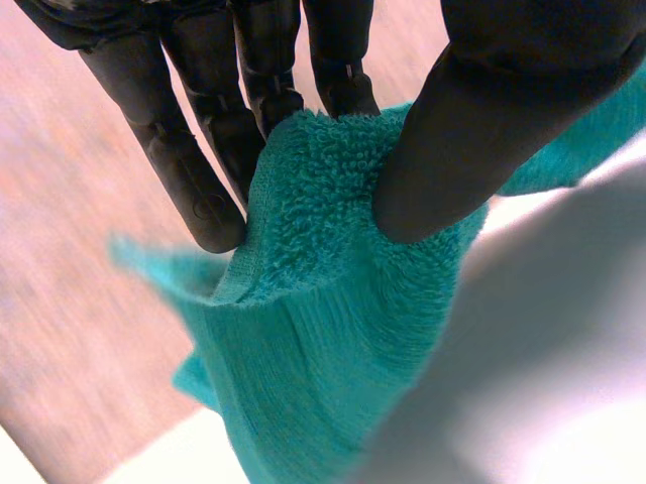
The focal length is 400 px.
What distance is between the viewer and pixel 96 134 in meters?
0.548

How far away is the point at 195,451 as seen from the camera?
0.459 metres

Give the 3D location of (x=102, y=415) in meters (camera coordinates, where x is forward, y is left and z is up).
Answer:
(0.549, 0.310, -0.239)

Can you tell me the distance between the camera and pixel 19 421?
0.528 meters

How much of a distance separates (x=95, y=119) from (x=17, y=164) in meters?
0.117

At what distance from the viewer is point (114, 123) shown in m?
0.553

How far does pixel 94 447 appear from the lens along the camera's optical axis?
547 millimetres

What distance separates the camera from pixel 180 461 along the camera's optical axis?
1.497ft

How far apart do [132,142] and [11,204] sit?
176 millimetres

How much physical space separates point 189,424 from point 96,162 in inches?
15.44

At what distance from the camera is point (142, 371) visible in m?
0.560

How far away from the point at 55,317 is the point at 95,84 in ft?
1.074

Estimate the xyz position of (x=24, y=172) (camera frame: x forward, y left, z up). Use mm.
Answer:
(530, 404, 98)

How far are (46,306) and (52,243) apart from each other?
0.281 feet

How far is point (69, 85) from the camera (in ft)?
1.775

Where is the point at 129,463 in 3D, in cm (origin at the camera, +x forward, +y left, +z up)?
(55.3, 27.4, -30.8)

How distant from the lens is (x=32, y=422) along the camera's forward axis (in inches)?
20.94

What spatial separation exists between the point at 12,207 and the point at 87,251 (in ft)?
0.360
